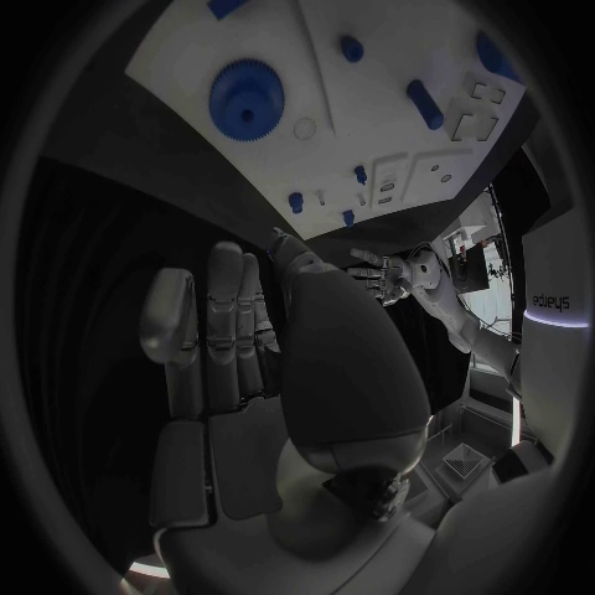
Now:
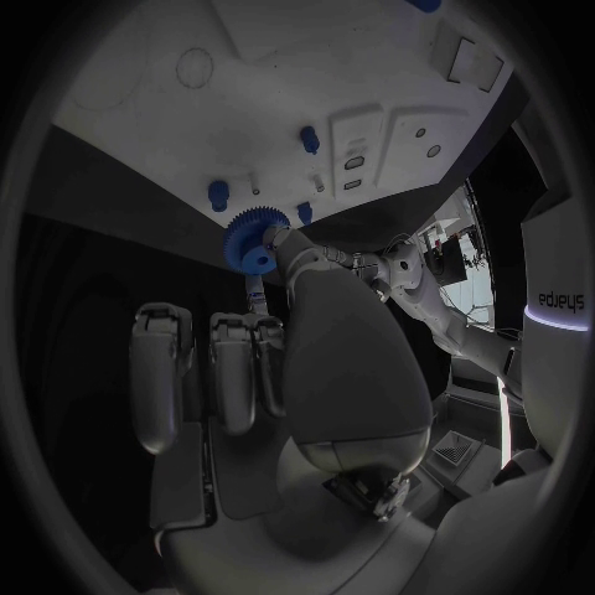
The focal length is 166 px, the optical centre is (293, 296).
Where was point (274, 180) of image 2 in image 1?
[333, 195]
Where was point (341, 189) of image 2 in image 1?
[376, 203]
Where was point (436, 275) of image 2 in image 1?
[459, 281]
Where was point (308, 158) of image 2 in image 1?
[358, 185]
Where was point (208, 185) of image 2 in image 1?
[289, 194]
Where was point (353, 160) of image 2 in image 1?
[387, 185]
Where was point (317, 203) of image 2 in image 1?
[358, 212]
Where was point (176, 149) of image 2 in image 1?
[279, 169]
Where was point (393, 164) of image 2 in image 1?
[415, 187]
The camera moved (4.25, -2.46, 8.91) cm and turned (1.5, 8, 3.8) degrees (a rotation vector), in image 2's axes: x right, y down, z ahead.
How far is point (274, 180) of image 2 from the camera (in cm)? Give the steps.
Same point in image 1: (333, 195)
Lens distortion: too large to triangulate
Depth ≈ 17.0 cm
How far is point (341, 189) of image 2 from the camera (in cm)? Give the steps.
Same point in image 1: (376, 203)
Lens distortion: too large to triangulate
Depth ≈ 20.3 cm
